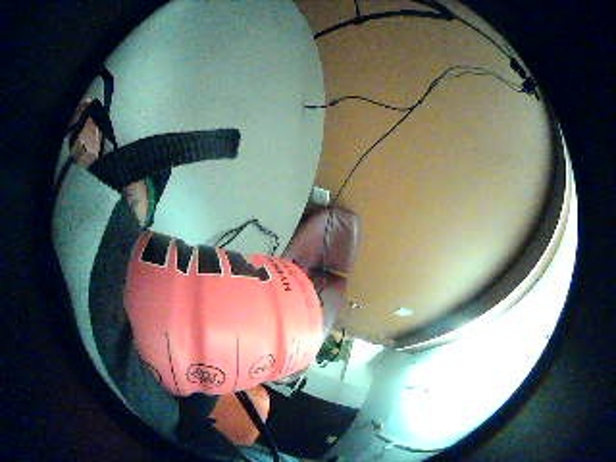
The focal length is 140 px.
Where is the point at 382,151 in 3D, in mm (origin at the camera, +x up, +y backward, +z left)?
(344, -612, -333)

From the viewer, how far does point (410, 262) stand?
2.742 ft

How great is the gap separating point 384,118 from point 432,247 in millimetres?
769

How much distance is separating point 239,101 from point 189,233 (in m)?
0.244

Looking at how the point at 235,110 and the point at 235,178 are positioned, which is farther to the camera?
the point at 235,178

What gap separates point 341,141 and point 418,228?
2.094ft

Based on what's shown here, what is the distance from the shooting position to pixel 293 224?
586 millimetres

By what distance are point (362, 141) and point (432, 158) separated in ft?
1.133

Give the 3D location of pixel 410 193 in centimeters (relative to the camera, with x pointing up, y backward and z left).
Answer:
(14.9, -64.6, -50.2)

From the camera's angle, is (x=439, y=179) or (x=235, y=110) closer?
(x=235, y=110)

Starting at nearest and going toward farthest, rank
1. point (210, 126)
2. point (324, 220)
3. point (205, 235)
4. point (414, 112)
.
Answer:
1. point (210, 126)
2. point (205, 235)
3. point (414, 112)
4. point (324, 220)

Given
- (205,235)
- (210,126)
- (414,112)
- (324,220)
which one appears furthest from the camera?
(324,220)

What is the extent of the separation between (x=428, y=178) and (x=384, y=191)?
0.784ft

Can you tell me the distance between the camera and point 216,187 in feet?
0.742

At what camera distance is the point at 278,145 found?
322mm

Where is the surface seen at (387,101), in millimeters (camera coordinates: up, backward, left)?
(524, -456, -323)

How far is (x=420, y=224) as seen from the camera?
27.34 inches

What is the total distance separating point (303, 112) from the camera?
1.117ft

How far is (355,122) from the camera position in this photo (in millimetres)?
595

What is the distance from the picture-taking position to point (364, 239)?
35.91 inches

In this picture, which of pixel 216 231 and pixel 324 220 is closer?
pixel 216 231

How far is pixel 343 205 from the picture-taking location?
0.859 meters

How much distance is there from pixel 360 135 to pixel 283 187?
0.491 m
